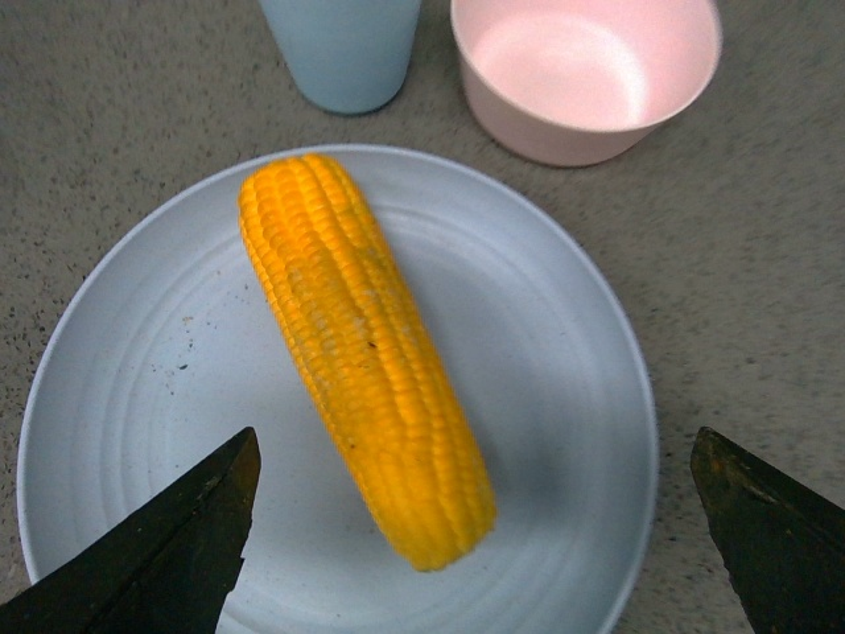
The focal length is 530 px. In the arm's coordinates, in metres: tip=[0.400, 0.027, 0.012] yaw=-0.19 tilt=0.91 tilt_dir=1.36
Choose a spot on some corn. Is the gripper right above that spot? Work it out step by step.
Corn: pixel (338, 296)
Where the gripper would land: (441, 478)
Offset right in the image ≈ -0.034 m
Offset up in the image ≈ 0.057 m
Image right, in the arm's axes = (cos(yaw), sin(yaw)) = (cos(-0.19), sin(-0.19)) = (0.982, -0.189)
Image up, in the arm's axes = (-sin(yaw), cos(yaw)) = (0.189, 0.982)
Move = offset right × image right + offset up × image up = -0.034 × (0.982, -0.189) + 0.057 × (0.189, 0.982) = (-0.023, 0.062) m
New position = tip + move = (0.400, 0.027) + (-0.023, 0.062) = (0.377, 0.089) m
Distance to move = √((-0.023)² + 0.062²) = 0.066 m
Lined up (within 0.02 m)? 0.066 ≥ 0.02, so no
